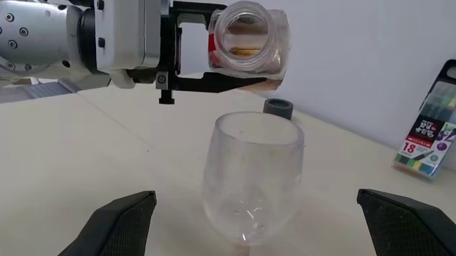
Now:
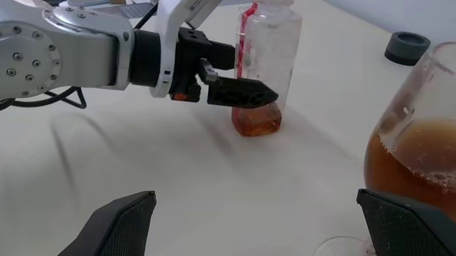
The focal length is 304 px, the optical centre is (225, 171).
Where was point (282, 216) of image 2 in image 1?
out of view
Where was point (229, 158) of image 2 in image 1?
hidden
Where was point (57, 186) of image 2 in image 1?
out of view
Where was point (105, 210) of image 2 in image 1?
on the gripper
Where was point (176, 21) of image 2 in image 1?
moved
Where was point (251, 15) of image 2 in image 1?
moved
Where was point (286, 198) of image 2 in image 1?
[172, 242]
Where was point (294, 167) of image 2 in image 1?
[180, 214]
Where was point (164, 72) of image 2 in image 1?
moved
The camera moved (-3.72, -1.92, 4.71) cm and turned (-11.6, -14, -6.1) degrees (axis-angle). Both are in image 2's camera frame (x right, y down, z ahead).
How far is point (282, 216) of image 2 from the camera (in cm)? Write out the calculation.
Match in image 1: out of view, so can't triangulate
Depth ≈ 27.0 cm
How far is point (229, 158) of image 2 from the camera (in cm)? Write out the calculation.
Match in image 1: hidden, so can't triangulate
Depth ≈ 32.2 cm
